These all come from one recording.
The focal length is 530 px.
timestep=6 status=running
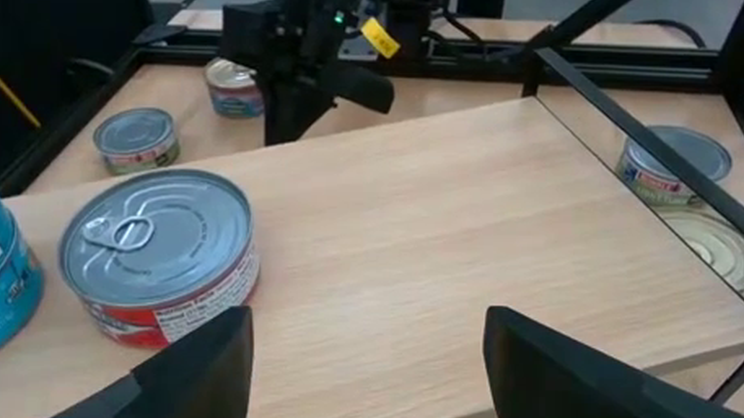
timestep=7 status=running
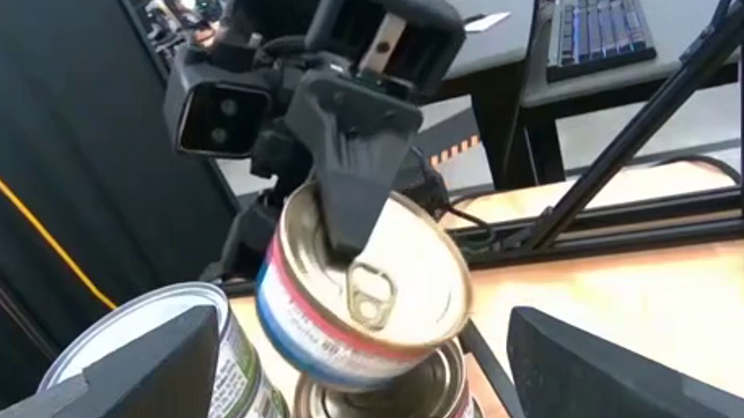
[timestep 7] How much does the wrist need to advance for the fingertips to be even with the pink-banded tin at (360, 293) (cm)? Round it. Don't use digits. nine centimetres
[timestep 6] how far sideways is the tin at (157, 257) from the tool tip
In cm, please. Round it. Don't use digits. eight centimetres to the left
